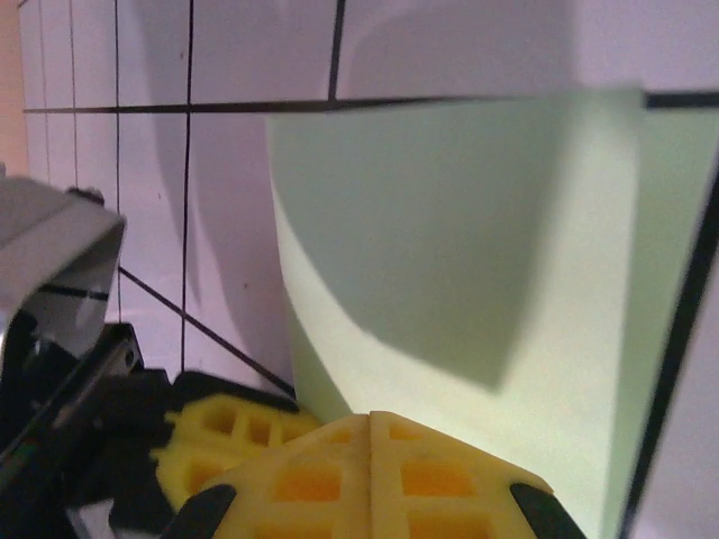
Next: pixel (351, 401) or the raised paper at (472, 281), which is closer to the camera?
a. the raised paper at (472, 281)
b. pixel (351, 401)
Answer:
a
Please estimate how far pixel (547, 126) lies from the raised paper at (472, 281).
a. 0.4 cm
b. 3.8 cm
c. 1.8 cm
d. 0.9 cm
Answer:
b
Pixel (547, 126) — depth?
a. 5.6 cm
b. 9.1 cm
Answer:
b
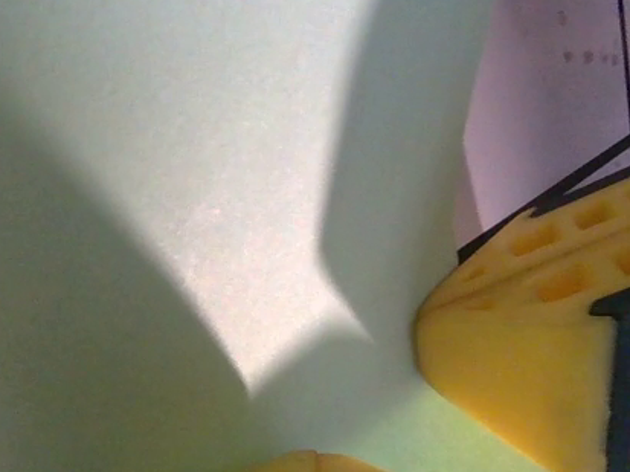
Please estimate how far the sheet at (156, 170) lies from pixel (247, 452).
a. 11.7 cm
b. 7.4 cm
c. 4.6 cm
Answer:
c
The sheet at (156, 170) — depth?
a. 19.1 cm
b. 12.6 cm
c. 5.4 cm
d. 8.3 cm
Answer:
d
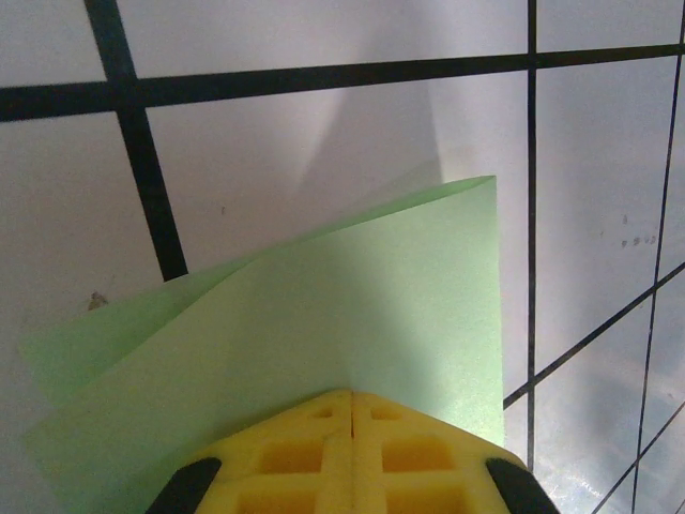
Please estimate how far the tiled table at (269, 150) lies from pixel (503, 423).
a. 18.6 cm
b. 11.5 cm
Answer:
b
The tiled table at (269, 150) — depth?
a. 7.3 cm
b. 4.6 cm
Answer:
a
